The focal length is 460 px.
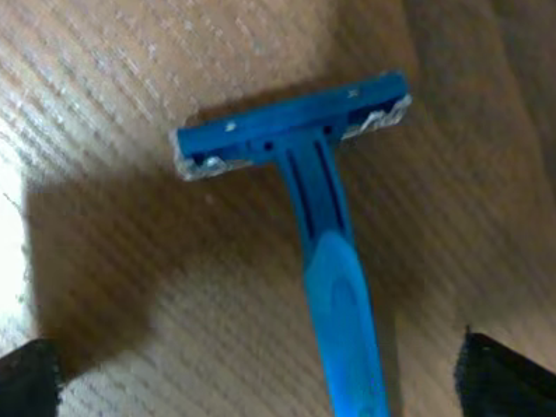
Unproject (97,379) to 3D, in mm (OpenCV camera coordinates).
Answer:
(-40, 38, 99)

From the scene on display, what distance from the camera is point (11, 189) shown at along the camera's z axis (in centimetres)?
8.4

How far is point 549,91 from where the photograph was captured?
0.322 ft

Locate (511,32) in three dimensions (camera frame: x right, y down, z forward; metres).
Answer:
(0.047, -0.035, 0.093)

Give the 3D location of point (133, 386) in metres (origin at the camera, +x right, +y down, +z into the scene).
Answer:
(-0.033, 0.040, 0.101)

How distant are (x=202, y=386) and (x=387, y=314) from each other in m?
0.046

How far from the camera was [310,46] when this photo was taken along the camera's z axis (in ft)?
0.284

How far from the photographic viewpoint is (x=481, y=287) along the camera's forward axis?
0.110 m

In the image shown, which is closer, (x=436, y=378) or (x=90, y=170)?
(x=90, y=170)

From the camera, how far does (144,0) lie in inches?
3.11

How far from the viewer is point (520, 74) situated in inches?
3.77

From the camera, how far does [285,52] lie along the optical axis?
0.282 feet

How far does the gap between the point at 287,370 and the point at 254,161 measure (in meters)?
0.052

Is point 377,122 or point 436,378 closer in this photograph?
point 377,122

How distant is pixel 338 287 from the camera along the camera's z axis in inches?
3.42

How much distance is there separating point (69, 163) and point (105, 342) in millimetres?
40

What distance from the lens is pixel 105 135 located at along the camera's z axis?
0.084 metres

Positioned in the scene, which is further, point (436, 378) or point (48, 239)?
point (436, 378)

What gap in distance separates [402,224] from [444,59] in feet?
0.115

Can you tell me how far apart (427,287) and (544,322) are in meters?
0.034
